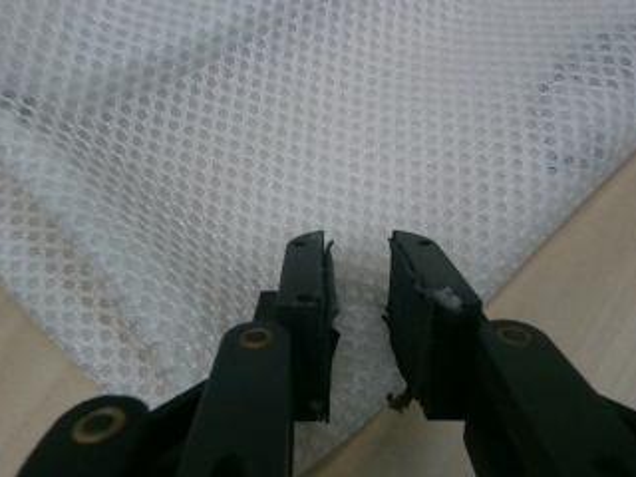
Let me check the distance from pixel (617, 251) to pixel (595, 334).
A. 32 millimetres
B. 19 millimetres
A

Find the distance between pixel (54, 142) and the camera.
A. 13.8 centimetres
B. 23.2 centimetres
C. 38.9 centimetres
A

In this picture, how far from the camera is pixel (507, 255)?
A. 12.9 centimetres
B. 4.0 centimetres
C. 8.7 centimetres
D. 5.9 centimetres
A

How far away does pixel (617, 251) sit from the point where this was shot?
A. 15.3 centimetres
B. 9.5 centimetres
A

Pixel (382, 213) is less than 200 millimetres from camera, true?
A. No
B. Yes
B

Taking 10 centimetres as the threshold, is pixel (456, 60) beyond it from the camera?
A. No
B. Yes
B

